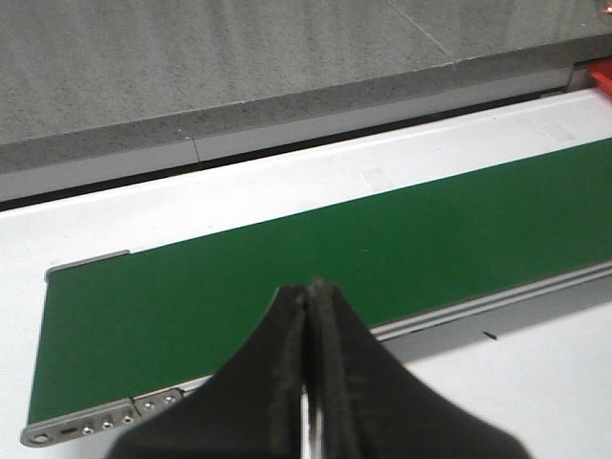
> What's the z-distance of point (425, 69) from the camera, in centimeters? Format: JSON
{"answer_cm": 63.3}
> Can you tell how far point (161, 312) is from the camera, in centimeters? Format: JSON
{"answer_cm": 40.4}
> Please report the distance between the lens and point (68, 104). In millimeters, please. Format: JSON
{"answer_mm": 614}
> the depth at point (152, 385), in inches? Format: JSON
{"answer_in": 14.0}
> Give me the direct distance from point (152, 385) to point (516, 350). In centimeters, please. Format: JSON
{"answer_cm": 31.7}
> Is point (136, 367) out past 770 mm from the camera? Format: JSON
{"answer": false}
